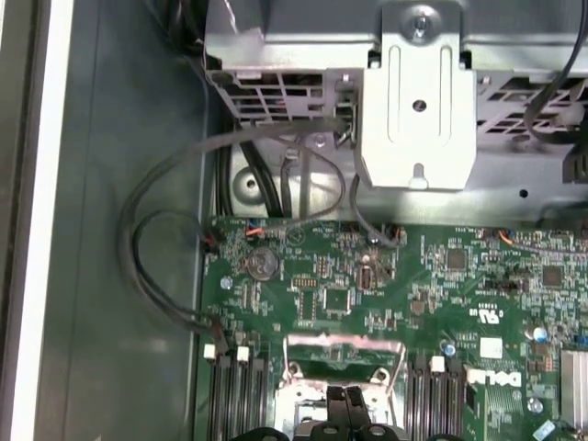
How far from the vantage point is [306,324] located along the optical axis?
0.234 m

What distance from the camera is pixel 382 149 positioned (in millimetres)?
156

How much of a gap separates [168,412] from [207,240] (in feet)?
0.325

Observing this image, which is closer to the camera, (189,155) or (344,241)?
(189,155)

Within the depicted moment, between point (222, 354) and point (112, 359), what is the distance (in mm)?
84

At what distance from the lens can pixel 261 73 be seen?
0.170m

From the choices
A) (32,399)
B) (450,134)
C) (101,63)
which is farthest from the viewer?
(450,134)

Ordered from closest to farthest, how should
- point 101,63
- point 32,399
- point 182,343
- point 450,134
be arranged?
point 32,399 < point 101,63 < point 450,134 < point 182,343

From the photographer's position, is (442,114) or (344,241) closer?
(442,114)

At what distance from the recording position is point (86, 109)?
0.403ft

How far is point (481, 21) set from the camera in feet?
0.514

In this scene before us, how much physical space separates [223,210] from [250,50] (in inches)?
4.74

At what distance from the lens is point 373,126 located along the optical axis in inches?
6.18

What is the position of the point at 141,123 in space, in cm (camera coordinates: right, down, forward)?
(-6.7, -4.4, 16.0)

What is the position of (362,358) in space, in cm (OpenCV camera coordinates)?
(4.3, 8.5, 22.9)

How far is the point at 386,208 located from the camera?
248 millimetres

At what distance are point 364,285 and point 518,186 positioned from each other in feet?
0.414

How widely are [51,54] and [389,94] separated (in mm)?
123

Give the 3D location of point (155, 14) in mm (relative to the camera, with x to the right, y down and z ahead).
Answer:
(-64, -97, 168)

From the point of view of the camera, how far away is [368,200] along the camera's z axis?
0.250m

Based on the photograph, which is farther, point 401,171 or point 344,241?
point 344,241

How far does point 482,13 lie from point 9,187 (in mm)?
187

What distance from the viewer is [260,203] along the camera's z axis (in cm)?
25.8
